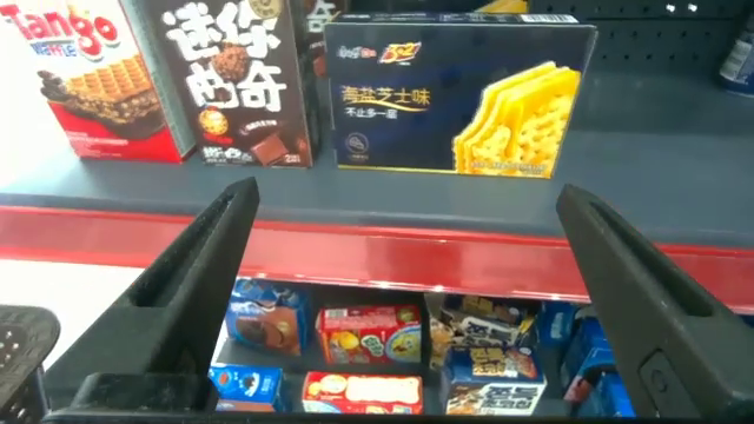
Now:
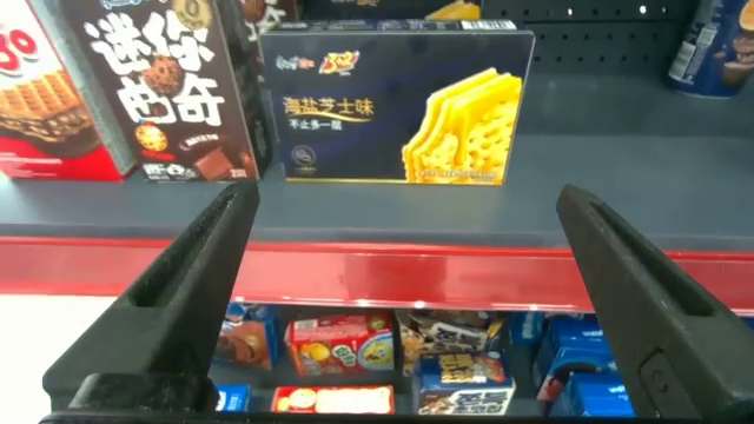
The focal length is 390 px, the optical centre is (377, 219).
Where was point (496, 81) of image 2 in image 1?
[554, 74]
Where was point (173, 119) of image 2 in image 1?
[236, 104]
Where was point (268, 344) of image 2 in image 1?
[298, 331]
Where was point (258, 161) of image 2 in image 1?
[312, 148]
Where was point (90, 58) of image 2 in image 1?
[164, 44]
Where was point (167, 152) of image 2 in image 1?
[227, 136]
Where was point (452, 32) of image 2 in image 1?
[514, 24]
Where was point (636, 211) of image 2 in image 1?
[689, 208]
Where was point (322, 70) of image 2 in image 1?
[382, 59]
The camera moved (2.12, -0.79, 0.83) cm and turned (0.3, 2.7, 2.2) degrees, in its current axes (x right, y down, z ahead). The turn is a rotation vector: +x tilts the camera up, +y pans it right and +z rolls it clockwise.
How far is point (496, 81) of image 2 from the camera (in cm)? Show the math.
Same point in image 1: (554, 74)
Lens distortion: small
With the camera's turn undone = (554, 74) rotated by (-0.3, -2.7, -2.2) degrees = (526, 73)
Shift in x = 526 - 496 = 30 px
Pixels from centre = 526 - 377 = 149 px
Depth = (focal length * move right - pixels from centre * move ahead) / shift = (390 * 2.12 - 149 * 0.83) / 30 = (826.8 - 123.67) / 30 = 703.13 / 30 = 23.4 cm
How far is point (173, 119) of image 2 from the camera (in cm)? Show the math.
Same point in image 1: (236, 104)
Lens distortion: small
With the camera's turn undone = (236, 104) rotated by (-0.3, -2.7, -2.2) degrees = (211, 110)
Shift in x = 211 - 173 = 38 px
Pixels from centre = 211 - 377 = -166 px
Depth = (focal length * move right - pixels from centre * move ahead) / shift = (390 * 2.12 - (-166) * 0.83) / 38 = (826.8 - (-137.78)) / 38 = 964.58 / 38 = 25.4 cm
